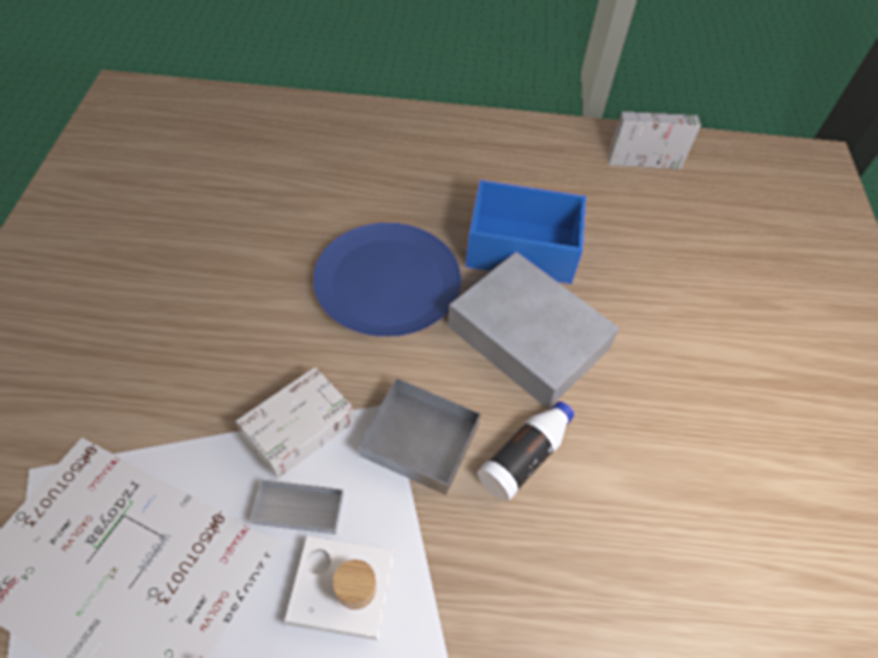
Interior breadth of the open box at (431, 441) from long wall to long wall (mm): 105 mm
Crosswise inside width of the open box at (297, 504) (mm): 47 mm
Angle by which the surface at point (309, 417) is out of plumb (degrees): 90 deg
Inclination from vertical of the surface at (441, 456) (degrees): 90 deg
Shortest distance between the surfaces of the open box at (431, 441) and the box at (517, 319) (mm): 85 mm
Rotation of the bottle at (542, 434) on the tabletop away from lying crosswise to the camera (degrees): 47 deg
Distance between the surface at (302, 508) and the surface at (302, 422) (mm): 104 mm
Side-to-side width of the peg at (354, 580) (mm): 46 mm
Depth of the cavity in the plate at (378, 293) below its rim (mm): 13 mm
